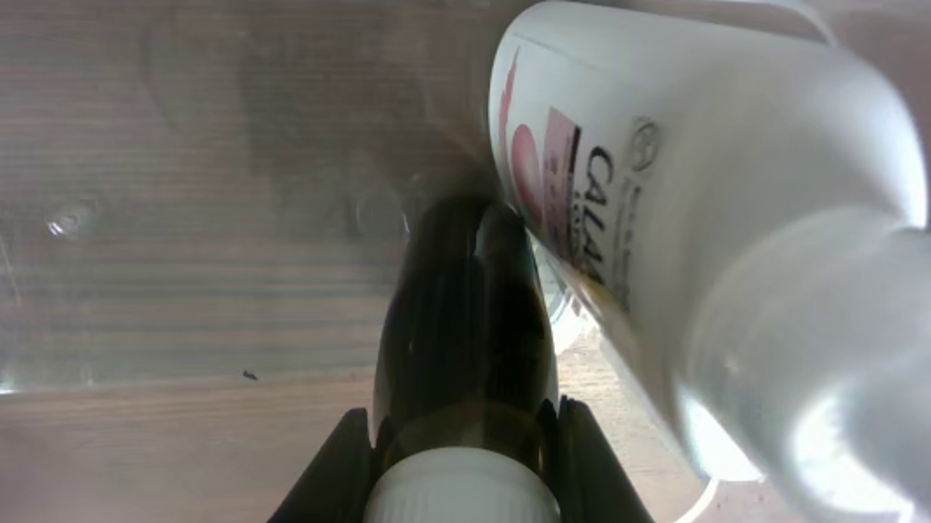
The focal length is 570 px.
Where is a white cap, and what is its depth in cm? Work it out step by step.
Pixel: (459, 497)
Edge pixels: (370, 498), (552, 498)
Size in the image = 552 − 370 = 182 px
True size ≈ 2.1 cm
Distance = focal length × true size ÷ size in the image = 570 × 2.1 ÷ 182 = 6.6 cm
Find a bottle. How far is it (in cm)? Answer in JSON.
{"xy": [700, 244], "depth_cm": 6.2}
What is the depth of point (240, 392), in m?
0.183
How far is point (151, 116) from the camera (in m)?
0.144
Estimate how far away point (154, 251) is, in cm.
15.9
